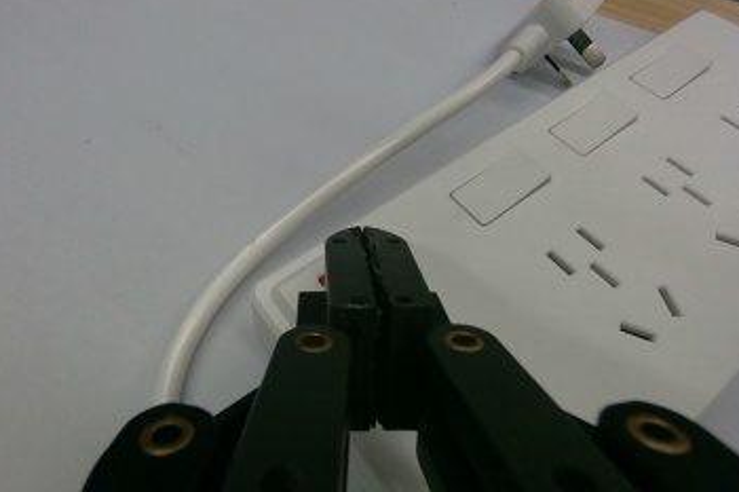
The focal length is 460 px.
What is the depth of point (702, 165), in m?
0.14
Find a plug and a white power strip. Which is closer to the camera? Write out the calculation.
Plug: at (552, 24), depth ≈ 17.1 cm
White power strip: at (585, 233), depth ≈ 12.4 cm
Comparison: 12.4 < 17.1
Closer to the camera: white power strip
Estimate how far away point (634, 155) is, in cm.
14.0
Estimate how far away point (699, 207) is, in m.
0.13
